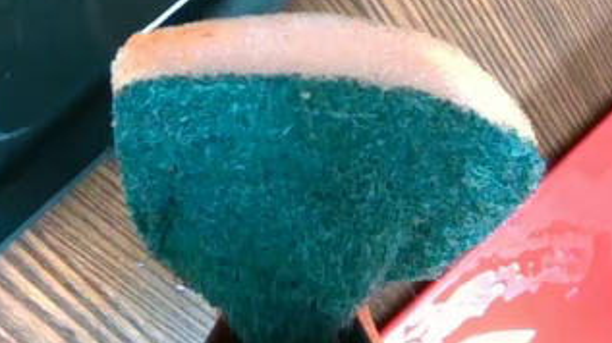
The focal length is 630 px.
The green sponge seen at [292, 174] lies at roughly 7.1 cm from the camera.
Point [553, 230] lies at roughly 24.8 cm from the camera.
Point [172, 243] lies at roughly 7.5 cm from the camera.
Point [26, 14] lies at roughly 16.1 cm from the camera.
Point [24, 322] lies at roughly 19.2 cm from the camera.
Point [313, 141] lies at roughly 7.0 cm from the camera.
